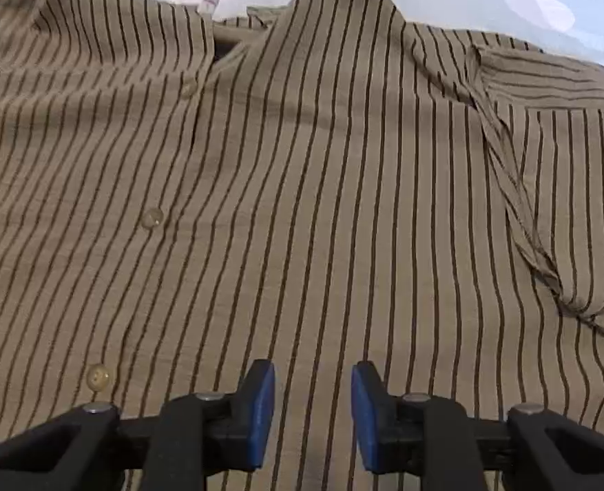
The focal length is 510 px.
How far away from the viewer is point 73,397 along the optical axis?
227mm

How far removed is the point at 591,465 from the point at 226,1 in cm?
46.7

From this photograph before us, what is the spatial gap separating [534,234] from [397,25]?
181mm

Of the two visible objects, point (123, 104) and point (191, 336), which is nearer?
point (191, 336)

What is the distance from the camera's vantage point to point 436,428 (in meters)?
0.081

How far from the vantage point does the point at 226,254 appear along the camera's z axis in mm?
268

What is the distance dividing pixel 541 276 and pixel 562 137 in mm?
106

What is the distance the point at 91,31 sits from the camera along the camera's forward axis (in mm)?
350

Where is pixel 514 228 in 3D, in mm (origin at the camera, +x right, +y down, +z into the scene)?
(119, -9, 269)

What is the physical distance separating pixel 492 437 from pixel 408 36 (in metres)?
0.315

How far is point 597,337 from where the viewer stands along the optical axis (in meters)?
0.231

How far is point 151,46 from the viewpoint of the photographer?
353 millimetres

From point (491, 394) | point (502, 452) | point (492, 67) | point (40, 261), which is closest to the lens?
point (502, 452)

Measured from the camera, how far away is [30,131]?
0.998 feet

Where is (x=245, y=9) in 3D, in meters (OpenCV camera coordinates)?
(-0.052, -0.213, 0.424)

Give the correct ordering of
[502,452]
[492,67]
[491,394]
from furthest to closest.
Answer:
[492,67] > [491,394] > [502,452]

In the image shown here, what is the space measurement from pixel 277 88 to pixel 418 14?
7.18 inches

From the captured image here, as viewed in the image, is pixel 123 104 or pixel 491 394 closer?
pixel 491 394

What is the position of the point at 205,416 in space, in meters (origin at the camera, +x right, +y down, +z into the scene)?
(-0.018, 0.032, 0.089)

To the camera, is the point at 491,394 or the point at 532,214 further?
the point at 532,214

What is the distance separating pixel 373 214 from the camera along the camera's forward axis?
11.01 inches

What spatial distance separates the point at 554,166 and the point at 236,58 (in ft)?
0.722

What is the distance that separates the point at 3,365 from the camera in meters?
0.234
